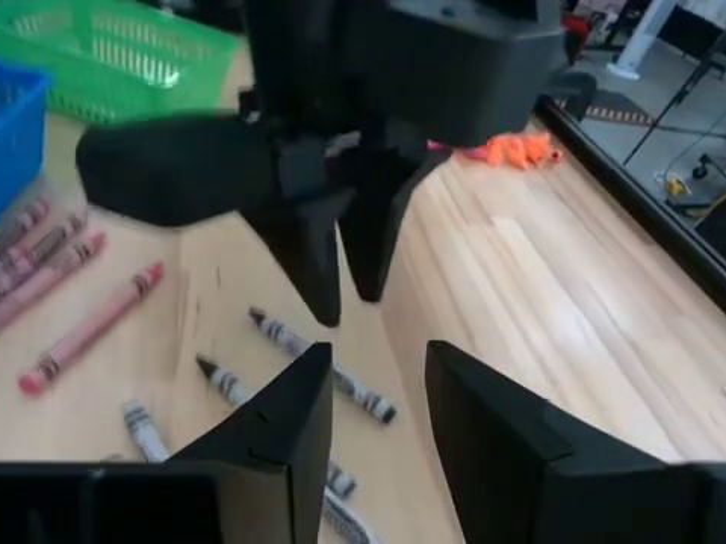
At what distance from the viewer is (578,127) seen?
530mm

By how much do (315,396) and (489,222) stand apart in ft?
1.08

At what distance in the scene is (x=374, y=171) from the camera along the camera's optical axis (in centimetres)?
21.8

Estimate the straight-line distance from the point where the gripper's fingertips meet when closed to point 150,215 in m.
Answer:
0.07

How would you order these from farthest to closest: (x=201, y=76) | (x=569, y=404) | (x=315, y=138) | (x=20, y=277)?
1. (x=201, y=76)
2. (x=569, y=404)
3. (x=20, y=277)
4. (x=315, y=138)

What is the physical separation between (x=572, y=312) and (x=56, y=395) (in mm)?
298

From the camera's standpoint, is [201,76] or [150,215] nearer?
[150,215]

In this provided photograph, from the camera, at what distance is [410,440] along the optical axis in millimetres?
228

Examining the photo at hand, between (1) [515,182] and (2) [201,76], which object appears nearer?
(2) [201,76]

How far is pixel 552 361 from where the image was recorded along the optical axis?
29.1cm

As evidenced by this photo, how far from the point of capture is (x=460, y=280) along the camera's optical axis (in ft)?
1.06

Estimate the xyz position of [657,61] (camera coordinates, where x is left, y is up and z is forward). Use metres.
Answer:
(-2.334, 1.676, 3.988)

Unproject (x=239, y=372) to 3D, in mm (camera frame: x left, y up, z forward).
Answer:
(59, -48, 231)

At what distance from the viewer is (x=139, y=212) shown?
12.7cm

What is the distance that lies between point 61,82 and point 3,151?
0.352ft

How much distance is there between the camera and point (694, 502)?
38 mm

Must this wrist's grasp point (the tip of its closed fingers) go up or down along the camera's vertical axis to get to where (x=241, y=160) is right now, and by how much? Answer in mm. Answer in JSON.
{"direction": "up", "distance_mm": 52}

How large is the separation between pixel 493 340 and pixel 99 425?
0.21 metres

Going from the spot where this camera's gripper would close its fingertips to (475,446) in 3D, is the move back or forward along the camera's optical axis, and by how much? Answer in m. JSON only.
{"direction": "back", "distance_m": 0.031}

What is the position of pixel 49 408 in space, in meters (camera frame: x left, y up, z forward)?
(0.129, -0.056, 0.194)

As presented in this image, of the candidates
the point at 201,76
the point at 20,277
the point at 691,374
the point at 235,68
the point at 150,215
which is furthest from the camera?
the point at 235,68

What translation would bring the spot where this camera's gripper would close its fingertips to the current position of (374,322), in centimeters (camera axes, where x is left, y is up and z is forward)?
(-0.1, -0.9, 16.7)

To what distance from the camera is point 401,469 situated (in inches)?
8.51

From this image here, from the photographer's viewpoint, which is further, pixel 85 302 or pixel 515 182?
pixel 515 182

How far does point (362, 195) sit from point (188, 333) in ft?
0.36

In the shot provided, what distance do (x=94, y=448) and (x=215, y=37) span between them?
323mm

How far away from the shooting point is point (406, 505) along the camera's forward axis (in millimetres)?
205
